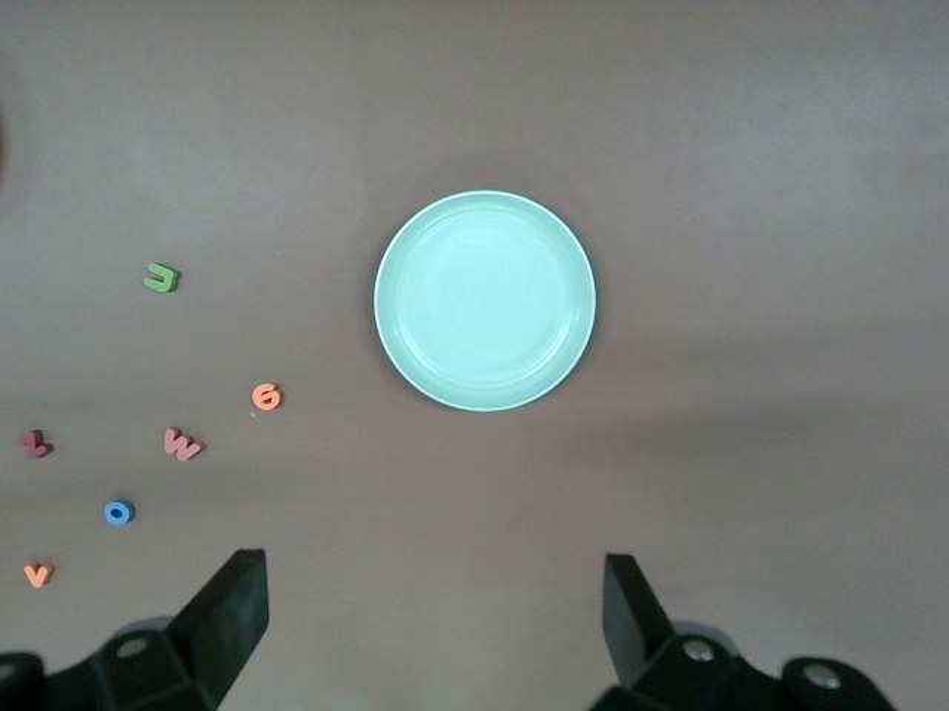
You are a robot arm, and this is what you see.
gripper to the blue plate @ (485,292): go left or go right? right
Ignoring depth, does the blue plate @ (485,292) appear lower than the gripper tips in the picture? no
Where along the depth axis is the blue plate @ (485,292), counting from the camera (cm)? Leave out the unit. 53.3
